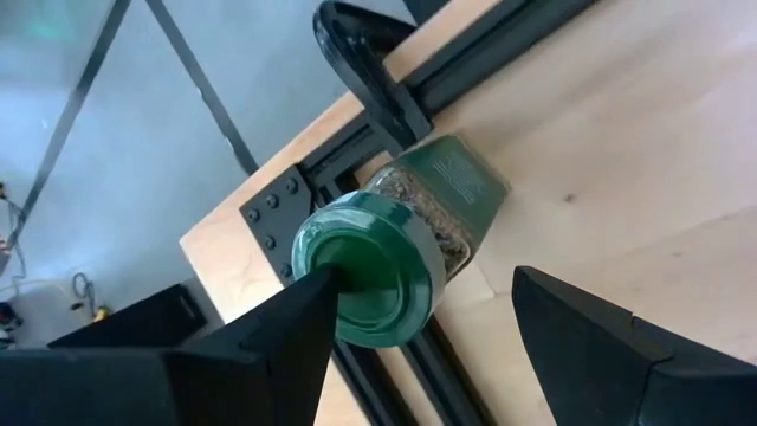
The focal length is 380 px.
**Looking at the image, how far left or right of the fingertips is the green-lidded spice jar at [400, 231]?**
Left 5 millimeters.

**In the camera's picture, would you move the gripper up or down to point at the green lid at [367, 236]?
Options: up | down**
up

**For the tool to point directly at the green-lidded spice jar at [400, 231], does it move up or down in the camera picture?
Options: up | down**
up

